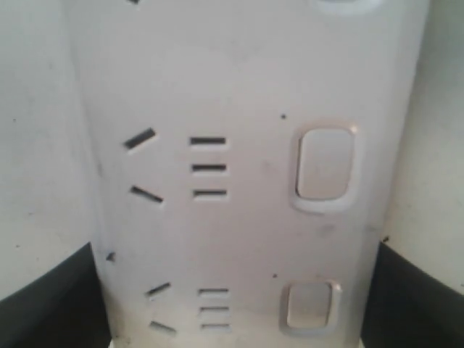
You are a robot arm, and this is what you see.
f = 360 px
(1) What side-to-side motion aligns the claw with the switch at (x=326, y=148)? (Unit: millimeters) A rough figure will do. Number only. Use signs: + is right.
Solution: +14
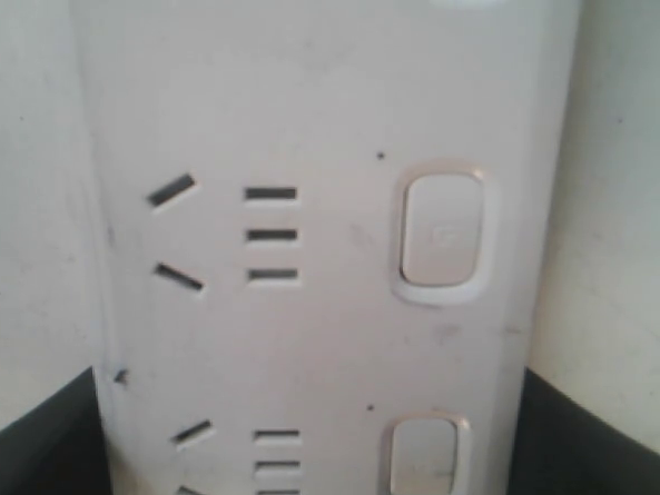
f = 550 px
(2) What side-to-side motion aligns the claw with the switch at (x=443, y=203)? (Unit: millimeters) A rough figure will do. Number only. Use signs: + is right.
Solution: +14
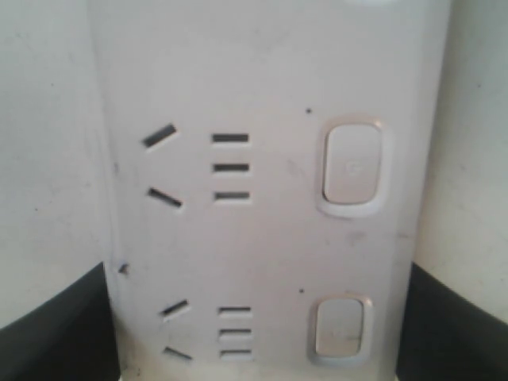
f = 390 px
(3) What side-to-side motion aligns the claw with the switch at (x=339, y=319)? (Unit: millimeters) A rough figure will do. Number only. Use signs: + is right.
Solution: +14
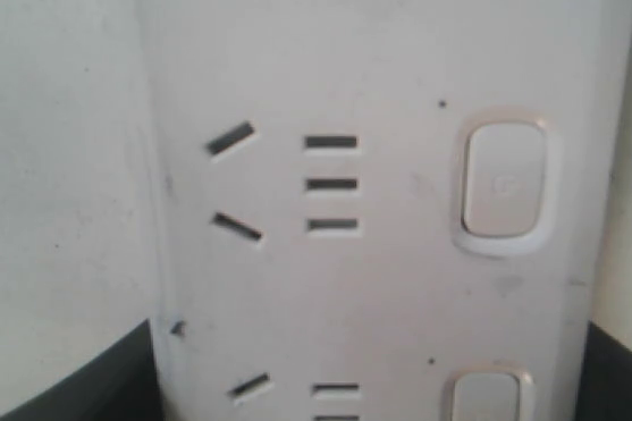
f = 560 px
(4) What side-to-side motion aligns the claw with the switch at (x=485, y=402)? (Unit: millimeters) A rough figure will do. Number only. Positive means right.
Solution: +14
